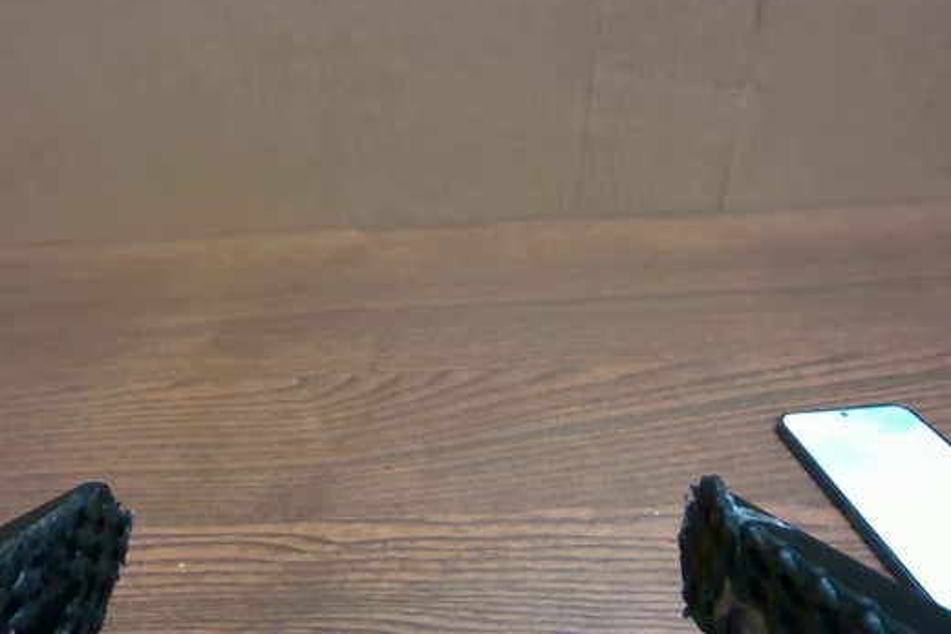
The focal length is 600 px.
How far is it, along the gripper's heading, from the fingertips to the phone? 15.0 cm.
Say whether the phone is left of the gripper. Nope.
